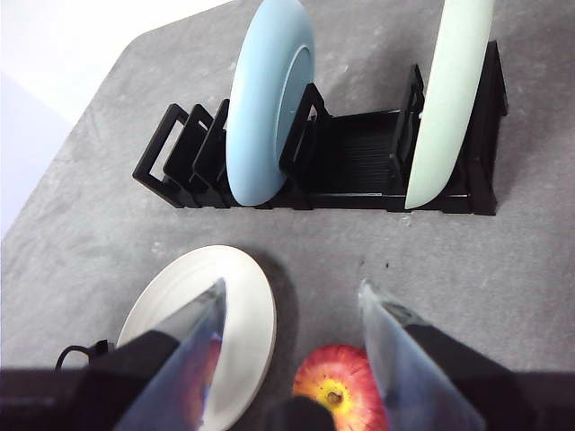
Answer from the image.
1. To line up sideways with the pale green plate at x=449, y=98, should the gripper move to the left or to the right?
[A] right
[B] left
[A] right
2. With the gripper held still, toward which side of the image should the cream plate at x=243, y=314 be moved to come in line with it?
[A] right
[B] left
[A] right
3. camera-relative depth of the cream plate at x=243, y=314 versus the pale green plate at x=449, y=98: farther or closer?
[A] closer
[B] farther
[B] farther
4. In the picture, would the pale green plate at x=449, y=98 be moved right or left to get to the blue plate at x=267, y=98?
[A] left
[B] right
[A] left
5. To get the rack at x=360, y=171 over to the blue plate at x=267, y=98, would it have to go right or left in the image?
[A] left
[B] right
[A] left
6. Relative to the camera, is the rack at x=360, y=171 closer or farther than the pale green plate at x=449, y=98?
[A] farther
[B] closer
[A] farther
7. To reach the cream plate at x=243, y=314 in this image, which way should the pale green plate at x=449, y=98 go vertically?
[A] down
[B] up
[A] down
